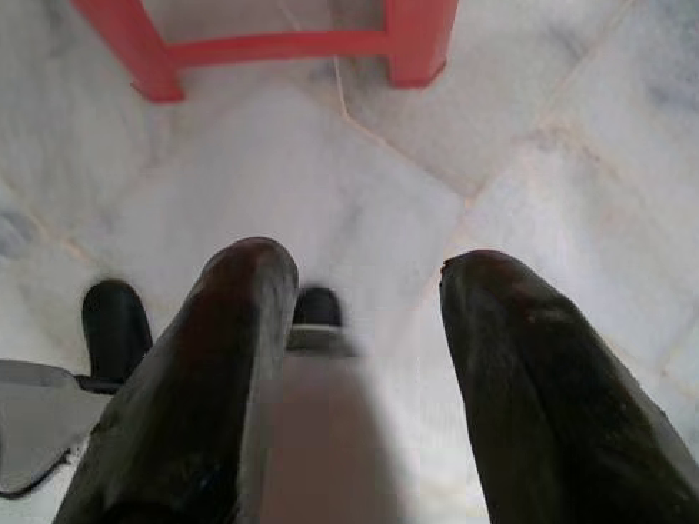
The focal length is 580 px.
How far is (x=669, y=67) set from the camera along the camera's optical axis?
650 millimetres

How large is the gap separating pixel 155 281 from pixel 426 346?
31.8cm

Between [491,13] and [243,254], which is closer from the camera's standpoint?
[243,254]

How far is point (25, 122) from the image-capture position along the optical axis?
632mm

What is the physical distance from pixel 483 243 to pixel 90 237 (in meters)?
0.447

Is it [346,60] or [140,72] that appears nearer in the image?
[140,72]

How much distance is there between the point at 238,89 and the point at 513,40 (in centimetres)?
31.5

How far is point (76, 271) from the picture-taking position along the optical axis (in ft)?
2.124

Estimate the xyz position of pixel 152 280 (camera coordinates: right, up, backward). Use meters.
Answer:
(-0.227, -0.021, -0.649)

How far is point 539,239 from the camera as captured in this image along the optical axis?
2.165 feet

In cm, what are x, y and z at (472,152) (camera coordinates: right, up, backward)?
(13.7, 12.4, -64.8)

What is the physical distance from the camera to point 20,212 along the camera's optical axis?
2.103ft

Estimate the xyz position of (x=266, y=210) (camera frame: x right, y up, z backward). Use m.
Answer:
(-0.095, 0.058, -0.645)

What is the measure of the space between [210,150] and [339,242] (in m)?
0.178

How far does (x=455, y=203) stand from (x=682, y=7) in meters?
0.336

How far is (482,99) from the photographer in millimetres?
645

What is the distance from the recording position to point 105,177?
25.15 inches

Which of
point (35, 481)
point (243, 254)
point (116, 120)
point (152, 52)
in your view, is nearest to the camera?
point (243, 254)

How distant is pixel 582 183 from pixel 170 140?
46.8 cm

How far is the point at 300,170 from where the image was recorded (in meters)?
0.642

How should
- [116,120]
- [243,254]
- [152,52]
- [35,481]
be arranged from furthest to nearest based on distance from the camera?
[116,120]
[152,52]
[35,481]
[243,254]

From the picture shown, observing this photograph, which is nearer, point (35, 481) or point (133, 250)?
point (35, 481)

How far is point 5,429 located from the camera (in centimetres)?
36.0
